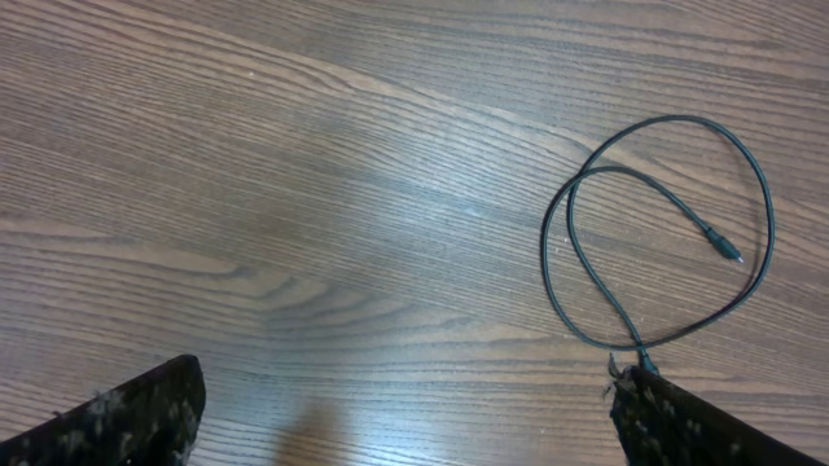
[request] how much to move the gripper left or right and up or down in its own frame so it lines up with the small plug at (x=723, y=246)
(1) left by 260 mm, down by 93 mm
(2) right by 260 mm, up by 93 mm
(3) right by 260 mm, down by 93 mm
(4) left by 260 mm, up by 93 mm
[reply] 3
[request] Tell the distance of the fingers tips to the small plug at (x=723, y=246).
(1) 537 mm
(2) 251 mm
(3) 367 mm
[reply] 3
